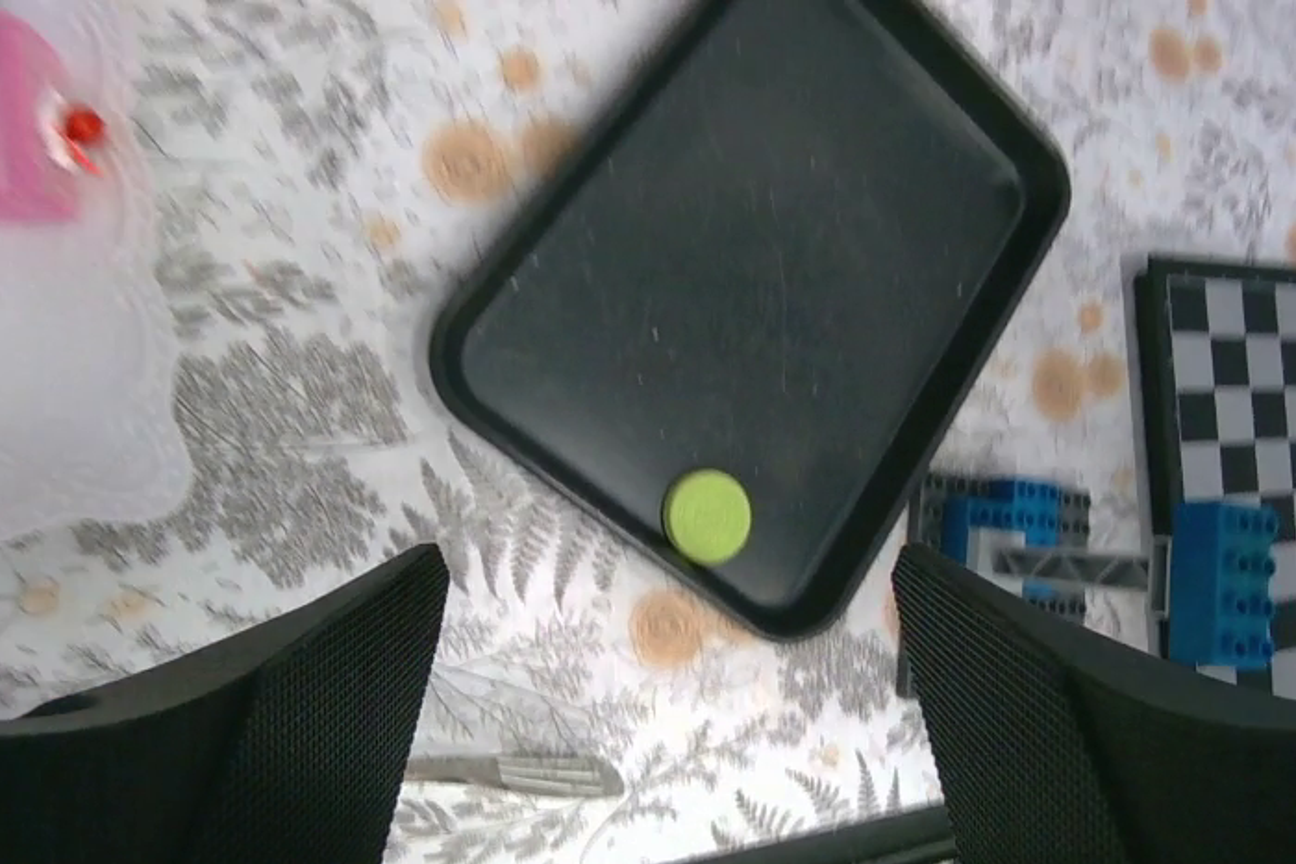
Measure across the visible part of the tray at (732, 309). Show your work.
True span ≈ 23.7 cm
Edges: (588, 139), (958, 405)
Span in the image = √((958 − 588)² + (405 − 139)²) = 456 px
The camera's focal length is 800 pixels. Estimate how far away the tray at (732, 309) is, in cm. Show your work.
Distance = focal length × true span ÷ span in the image = 800 × 23.7 ÷ 456 = 41.6 cm
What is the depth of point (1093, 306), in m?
0.509
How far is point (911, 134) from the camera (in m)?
0.461
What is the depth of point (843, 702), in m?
0.424
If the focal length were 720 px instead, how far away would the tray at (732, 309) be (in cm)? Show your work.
Distance = focal length × true span ÷ span in the image = 720 × 23.7 ÷ 456 = 37.4 cm
